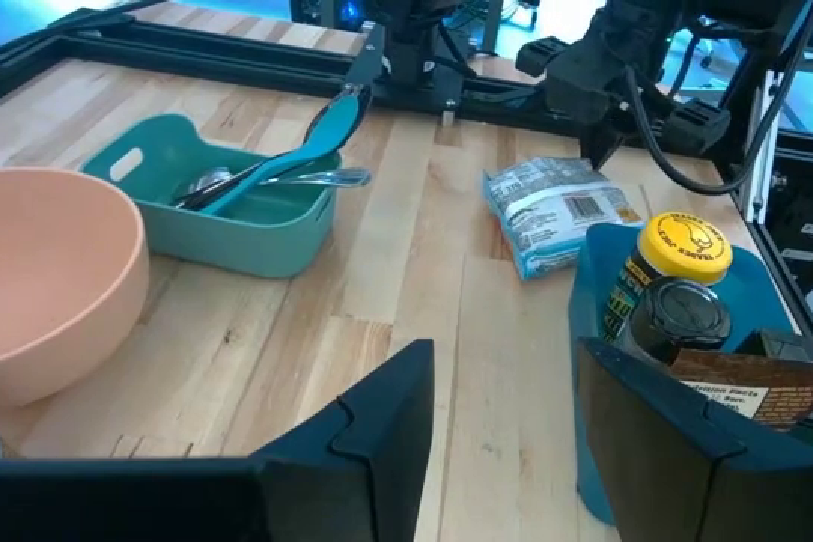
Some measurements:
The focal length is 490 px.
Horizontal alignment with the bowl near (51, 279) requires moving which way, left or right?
left
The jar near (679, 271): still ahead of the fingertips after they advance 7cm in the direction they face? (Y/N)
Y
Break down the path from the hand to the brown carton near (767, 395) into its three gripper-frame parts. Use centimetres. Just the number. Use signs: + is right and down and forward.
(12.1, 6.6, 8.6)
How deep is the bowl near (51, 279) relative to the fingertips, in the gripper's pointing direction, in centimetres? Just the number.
18.4
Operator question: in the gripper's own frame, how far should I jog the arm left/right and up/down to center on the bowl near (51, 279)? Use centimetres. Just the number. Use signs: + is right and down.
(-27.0, 4.9)
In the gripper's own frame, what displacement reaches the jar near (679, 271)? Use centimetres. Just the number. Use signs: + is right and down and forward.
(9.9, 2.9, 14.2)
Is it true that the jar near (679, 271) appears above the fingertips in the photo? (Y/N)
Y
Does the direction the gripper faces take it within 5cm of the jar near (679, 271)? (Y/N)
N
